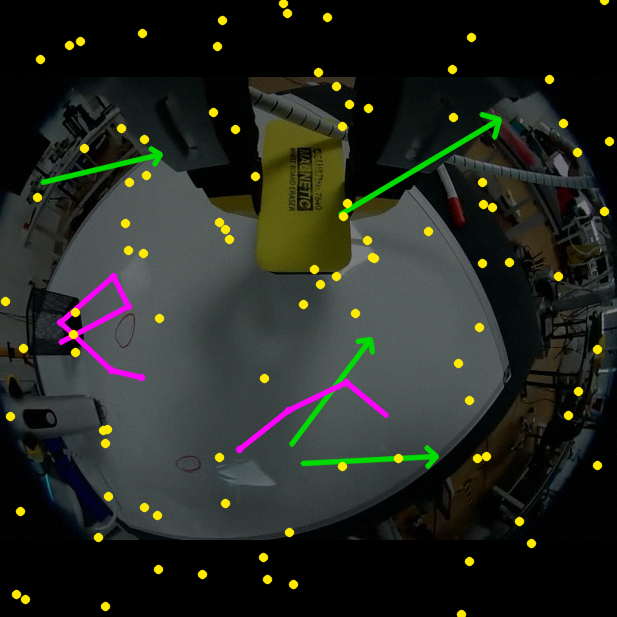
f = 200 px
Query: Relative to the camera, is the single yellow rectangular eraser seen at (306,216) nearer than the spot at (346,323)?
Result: Yes
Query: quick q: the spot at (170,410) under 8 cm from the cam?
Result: No
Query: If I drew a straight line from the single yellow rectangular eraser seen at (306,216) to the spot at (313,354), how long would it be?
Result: About 10.6 cm
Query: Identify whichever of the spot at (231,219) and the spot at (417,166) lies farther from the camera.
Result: The spot at (231,219)
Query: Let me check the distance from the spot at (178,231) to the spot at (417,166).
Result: About 20.9 cm
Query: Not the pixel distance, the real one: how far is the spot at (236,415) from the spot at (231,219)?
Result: About 17.8 cm
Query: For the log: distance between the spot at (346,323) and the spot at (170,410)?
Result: About 18.9 cm
